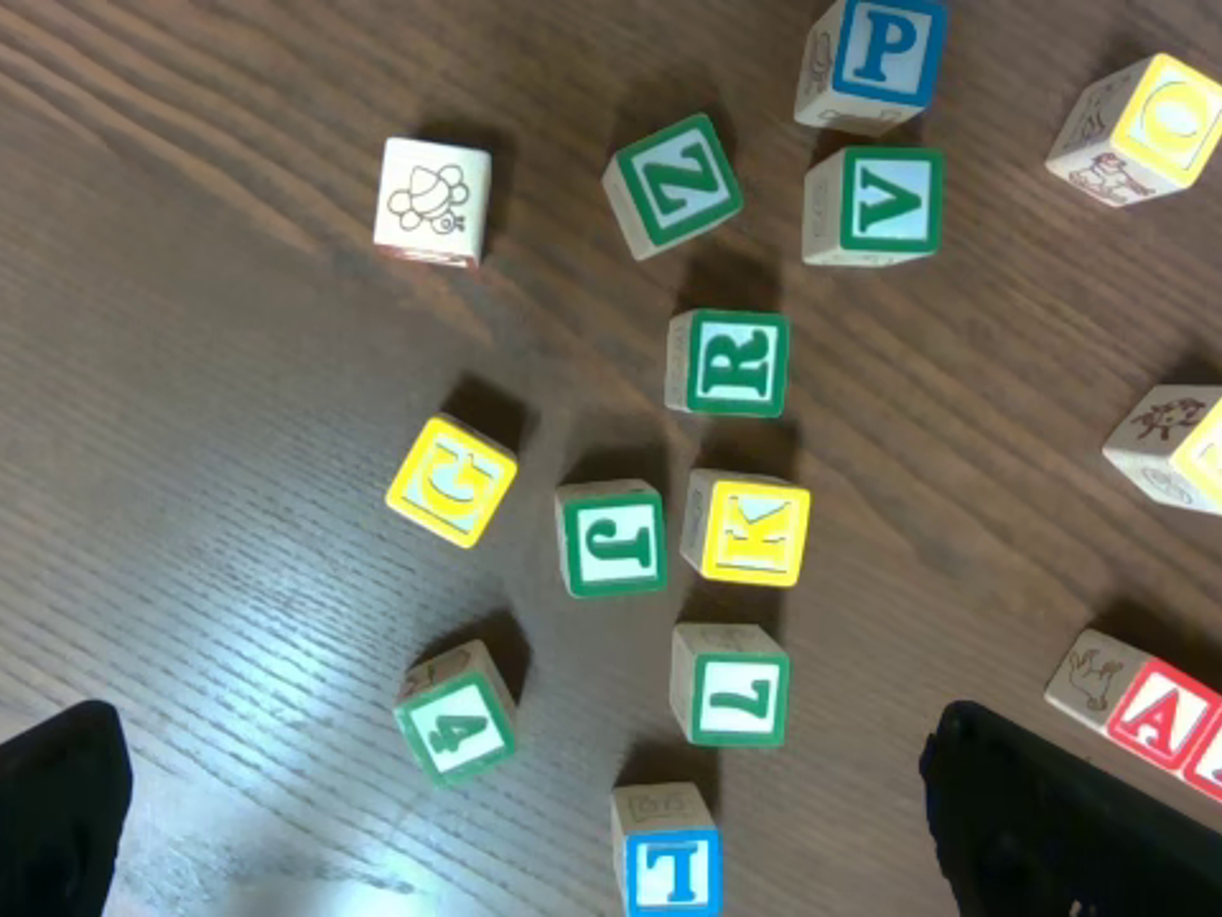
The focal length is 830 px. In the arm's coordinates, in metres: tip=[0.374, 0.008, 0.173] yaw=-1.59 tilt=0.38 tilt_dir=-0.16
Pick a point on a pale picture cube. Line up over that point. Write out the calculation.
Pale picture cube: at (431, 177)
Going straight down, the gripper lands at: (488, 532)
Offset right in the picture ≈ -0.016 m
Offset up in the picture ≈ 0.104 m
Picture right, in the arm's axes = (cos(yaw), sin(yaw)) = (cos(-1.59), sin(-1.59)) = (-0.019, -1.000)
Picture up, in the arm's axes = (-sin(yaw), cos(yaw)) = (1.000, -0.019)
Move = offset right × picture right + offset up × picture up = -0.016 × (-0.019, -1.000) + 0.104 × (1.000, -0.019) = (0.104, 0.014) m
Target = tip + move = (0.374, 0.008) + (0.104, 0.014) = (0.478, 0.022) m
Length of the move = √(0.104² + 0.014²) = 0.105 m
Lined up before moving (within 0.02 m)? 0.105 ≥ 0.02, so no
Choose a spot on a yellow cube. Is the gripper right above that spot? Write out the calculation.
Yellow cube: at (454, 480)
Going straight down, the gripper lands at: (488, 532)
Offset right in the picture ≈ -0.009 m
Offset up in the picture ≈ 0.016 m
Picture right, in the arm's axes = (cos(yaw), sin(yaw)) = (cos(-1.59), sin(-1.59)) = (-0.019, -1.000)
Picture up, in the arm's axes = (-sin(yaw), cos(yaw)) = (1.000, -0.019)
Move = offset right × picture right + offset up × picture up = -0.009 × (-0.019, -1.000) + 0.016 × (1.000, -0.019) = (0.016, 0.009) m
Target = tip + move = (0.374, 0.008) + (0.016, 0.009) = (0.390, 0.017) m
Length of the move = √(0.016² + 0.009²) = 0.018 m
Lined up (within 0.02 m)? 0.018 < 0.02, so yes
